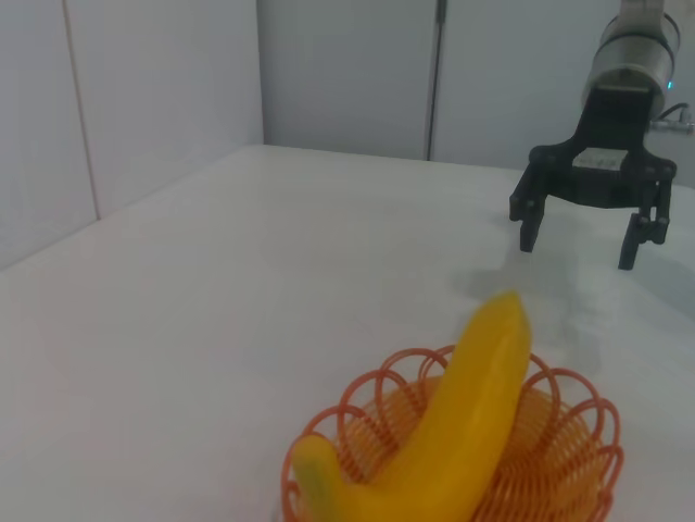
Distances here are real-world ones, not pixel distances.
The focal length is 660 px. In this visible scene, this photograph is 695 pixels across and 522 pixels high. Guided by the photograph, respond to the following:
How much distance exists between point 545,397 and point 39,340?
32.9 cm

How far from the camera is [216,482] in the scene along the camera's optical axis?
329 mm

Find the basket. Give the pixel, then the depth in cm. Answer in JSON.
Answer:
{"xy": [566, 436], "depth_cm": 32.9}

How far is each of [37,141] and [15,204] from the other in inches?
2.23

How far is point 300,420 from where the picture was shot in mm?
373

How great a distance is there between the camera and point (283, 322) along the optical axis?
0.475 meters

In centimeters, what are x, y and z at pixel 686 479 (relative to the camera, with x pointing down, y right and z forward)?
(10.7, 17.2, 33.2)

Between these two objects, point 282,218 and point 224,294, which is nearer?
point 224,294

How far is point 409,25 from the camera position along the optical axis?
868 millimetres

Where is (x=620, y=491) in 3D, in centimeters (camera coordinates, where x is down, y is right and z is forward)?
(11.0, 13.6, 32.4)

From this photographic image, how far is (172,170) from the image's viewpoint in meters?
0.760

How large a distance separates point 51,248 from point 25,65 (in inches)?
6.17

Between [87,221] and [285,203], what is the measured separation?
7.78 inches

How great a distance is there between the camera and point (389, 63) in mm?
895

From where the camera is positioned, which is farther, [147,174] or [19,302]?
[147,174]

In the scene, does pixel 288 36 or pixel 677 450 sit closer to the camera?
pixel 677 450

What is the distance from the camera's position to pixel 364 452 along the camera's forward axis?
317 mm

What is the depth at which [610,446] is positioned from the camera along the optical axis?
34.1cm
